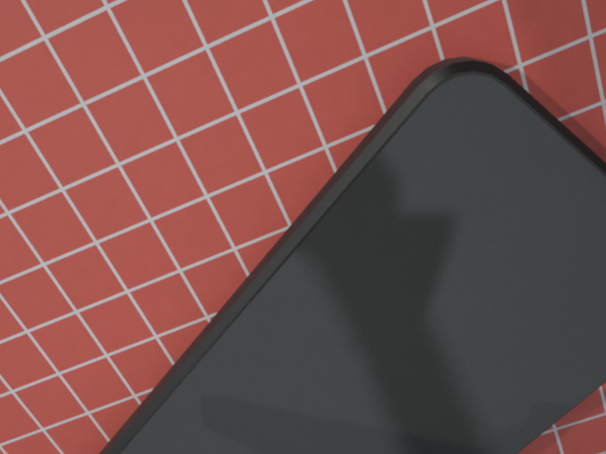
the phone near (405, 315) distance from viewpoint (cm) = 11.3
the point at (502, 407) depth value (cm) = 12.3
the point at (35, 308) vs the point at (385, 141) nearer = point at (385, 141)
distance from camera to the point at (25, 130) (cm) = 10.3
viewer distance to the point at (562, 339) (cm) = 11.6
